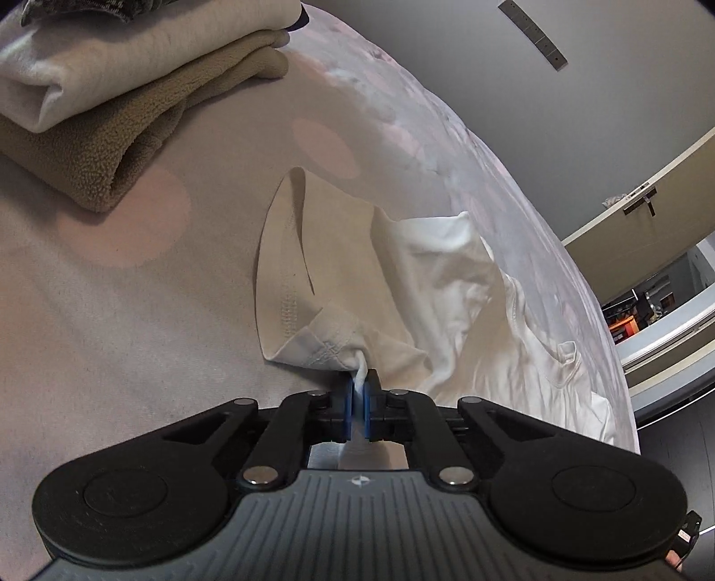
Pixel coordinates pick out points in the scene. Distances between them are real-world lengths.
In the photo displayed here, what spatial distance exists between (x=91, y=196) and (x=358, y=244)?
0.520 ft

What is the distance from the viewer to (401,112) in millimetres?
463

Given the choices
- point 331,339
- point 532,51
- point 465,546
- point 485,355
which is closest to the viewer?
point 465,546

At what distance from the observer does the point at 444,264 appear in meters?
0.21

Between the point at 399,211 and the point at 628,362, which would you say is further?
the point at 628,362

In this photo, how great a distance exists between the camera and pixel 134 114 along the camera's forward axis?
99mm

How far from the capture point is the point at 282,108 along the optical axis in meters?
0.24

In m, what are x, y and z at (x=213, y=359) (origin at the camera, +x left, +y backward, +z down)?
(0.059, -0.126, 0.025)

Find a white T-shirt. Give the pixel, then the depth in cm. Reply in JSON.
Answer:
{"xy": [428, 277], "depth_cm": 21.3}

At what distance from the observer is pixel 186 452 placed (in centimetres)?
6.2

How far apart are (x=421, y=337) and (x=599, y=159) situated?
1.85 meters

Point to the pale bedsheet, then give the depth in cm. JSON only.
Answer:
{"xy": [111, 335], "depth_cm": 10.1}

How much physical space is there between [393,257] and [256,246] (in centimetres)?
8.9

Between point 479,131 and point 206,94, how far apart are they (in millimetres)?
1602

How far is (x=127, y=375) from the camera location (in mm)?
99

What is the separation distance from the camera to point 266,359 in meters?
0.14

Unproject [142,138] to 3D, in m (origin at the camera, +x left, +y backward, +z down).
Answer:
(0.104, -0.122, -0.077)

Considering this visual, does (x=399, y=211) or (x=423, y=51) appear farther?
(x=423, y=51)

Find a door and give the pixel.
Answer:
(647,214)

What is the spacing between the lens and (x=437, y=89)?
4.410 feet
